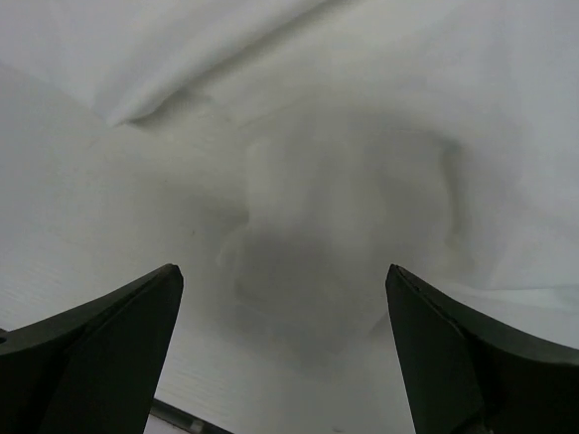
> How far into the scene is the surface at column 508, row 276, counting from the camera?
[A] 0.184 metres
[B] 0.272 metres
A
> Is the surface at column 197, row 99 more remote from the camera than the surface at column 6, row 229?
[A] Yes
[B] No
B
> Tell me by how much the surface at column 330, row 358 is farther from the camera than the surface at column 375, row 68.
[A] 0.062 metres
[B] 0.017 metres
[C] 0.033 metres
[D] 0.117 metres
A
> camera to the surface at column 381, row 47 distance pls
[A] 0.158 metres
[B] 0.230 metres
A
> The surface at column 197, row 99 is how far from the surface at column 375, row 68?
[A] 0.081 metres
[B] 0.055 metres
A
> What's the 3D distance the surface at column 381, row 47 to the surface at column 330, row 358?
[A] 0.267 metres
[B] 0.165 metres
B
> How far is the surface at column 139, row 265 from me, looking through this camera?
[A] 1.071 metres
[B] 0.489 metres
[C] 0.223 metres
C
